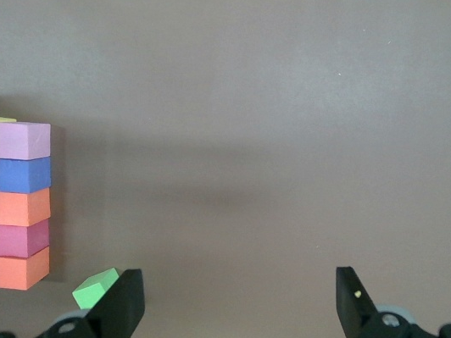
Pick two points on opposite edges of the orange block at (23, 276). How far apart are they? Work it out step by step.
Physical span ≈ 5.9 cm
Opposite edges: (20, 258), (26, 289)
Span in the image = √((26 − 20)² + (289 − 258)²) = 32 px
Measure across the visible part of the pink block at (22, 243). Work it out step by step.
Physical span ≈ 5.7 cm
Opposite edges: (21, 226), (24, 256)
Span in the image = √((24 − 21)² + (256 − 226)²) = 30 px
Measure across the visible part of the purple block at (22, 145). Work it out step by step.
Physical span ≈ 6.6 cm
Opposite edges: (22, 122), (22, 159)
Span in the image = 159 − 122 = 37 px
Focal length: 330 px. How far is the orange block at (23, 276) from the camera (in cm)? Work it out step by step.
Distance = focal length × physical span ÷ span in the image = 330 × 5.9 ÷ 32 = 60.8 cm
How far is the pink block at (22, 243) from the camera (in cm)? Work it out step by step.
Distance = focal length × physical span ÷ span in the image = 330 × 5.7 ÷ 30 = 62.7 cm
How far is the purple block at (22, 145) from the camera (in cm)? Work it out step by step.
Distance = focal length × physical span ÷ span in the image = 330 × 6.6 ÷ 37 = 58.9 cm
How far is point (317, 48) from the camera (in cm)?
58.4
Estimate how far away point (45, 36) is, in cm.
60.2
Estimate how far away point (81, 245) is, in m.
0.65
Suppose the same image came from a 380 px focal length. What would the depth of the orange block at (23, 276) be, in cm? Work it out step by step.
Distance = focal length × physical span ÷ span in the image = 380 × 5.9 ÷ 32 = 70.1 cm
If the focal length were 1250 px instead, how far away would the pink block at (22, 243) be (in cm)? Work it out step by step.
Distance = focal length × physical span ÷ span in the image = 1250 × 5.7 ÷ 30 = 237.5 cm
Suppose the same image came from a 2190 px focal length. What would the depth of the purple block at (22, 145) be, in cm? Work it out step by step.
Distance = focal length × physical span ÷ span in the image = 2190 × 6.6 ÷ 37 = 390.6 cm
